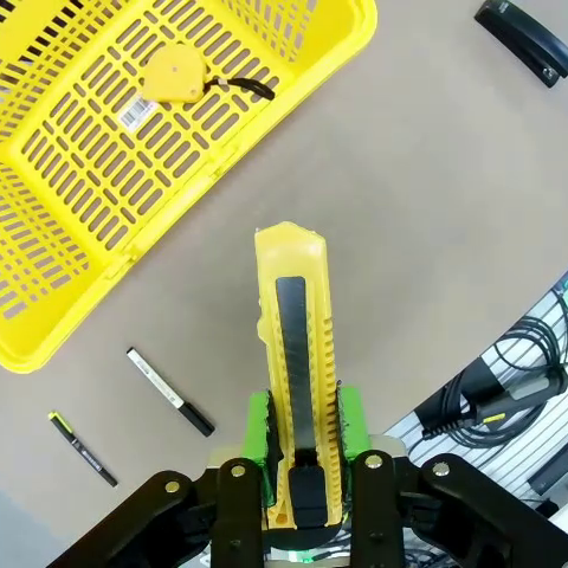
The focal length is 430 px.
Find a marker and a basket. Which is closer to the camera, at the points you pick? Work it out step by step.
Marker: at (187, 408), depth ≈ 47.4 cm
Basket: at (45, 176), depth ≈ 41.4 cm
Comparison: 41.4 < 47.4
Closer to the camera: basket
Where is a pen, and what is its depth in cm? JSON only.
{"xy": [56, 419], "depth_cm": 48.7}
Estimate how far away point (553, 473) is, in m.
0.66
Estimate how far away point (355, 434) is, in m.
0.12
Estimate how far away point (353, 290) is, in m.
0.44
